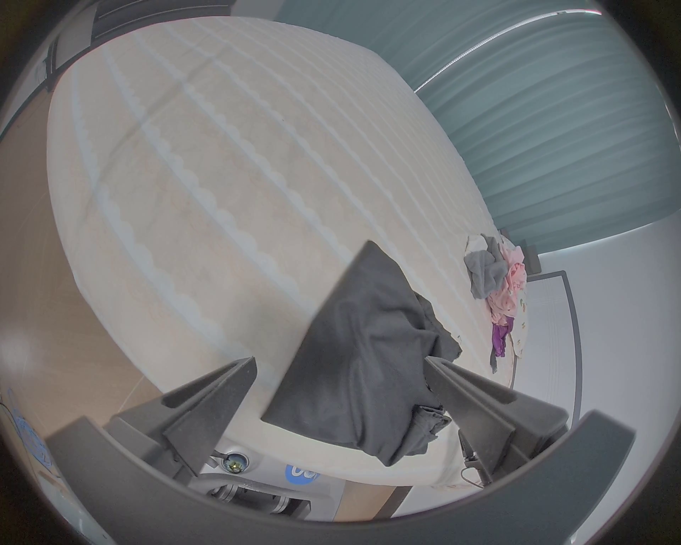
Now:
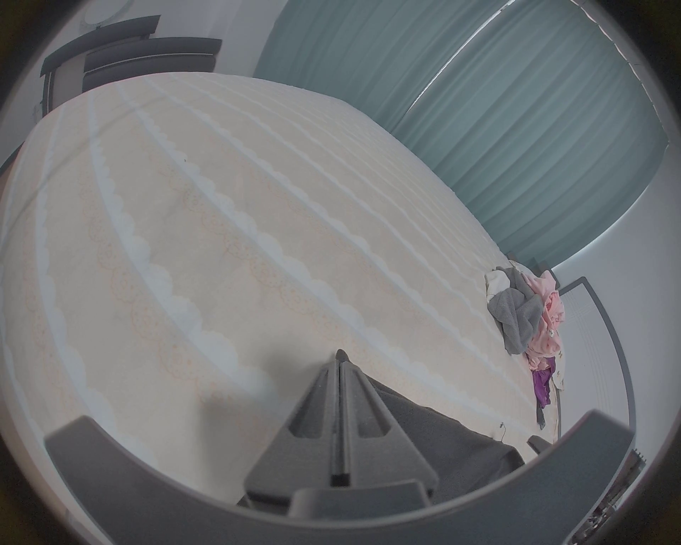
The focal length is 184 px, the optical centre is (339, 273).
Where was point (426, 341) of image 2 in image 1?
[417, 258]
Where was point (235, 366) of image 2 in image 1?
[336, 243]
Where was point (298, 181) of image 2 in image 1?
[354, 147]
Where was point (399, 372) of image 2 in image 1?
[402, 267]
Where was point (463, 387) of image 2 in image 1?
[435, 294]
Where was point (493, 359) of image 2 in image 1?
[459, 291]
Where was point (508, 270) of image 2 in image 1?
[488, 238]
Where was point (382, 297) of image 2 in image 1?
[397, 228]
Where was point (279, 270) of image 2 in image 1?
[351, 202]
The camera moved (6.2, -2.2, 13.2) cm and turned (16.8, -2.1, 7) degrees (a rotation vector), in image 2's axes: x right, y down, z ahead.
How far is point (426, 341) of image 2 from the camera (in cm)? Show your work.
In image 1: (417, 258)
Lens distortion: too large to triangulate
Depth ≈ 17.1 cm
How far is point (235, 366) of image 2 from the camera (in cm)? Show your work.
In image 1: (336, 243)
Lens distortion: too large to triangulate
Depth ≈ 8.7 cm
